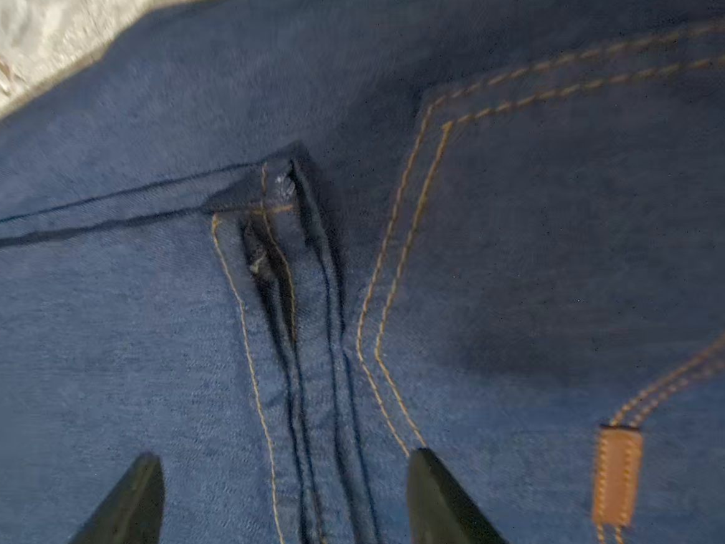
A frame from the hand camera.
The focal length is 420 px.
Tell me whether the spot at (x=235, y=92) is closer to the camera than the spot at (x=183, y=208). Answer yes or no. yes
Is the spot at (x=223, y=206) nearer than 200 millimetres to the camera or not? Answer yes or no. yes
How far from the camera would you say the spot at (x=548, y=268) is? (Unit: mm) Tell me briefly. Roughly 116 millimetres from the viewpoint.
